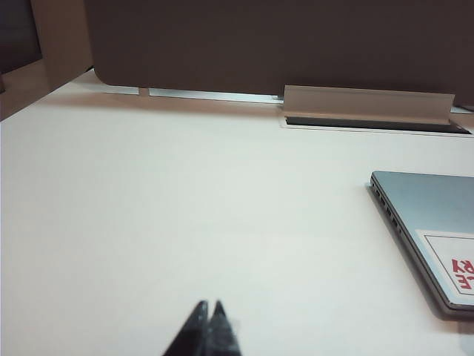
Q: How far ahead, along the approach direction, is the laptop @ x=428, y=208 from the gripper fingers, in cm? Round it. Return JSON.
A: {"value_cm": 26}
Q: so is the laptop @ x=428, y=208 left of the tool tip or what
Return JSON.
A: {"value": false}
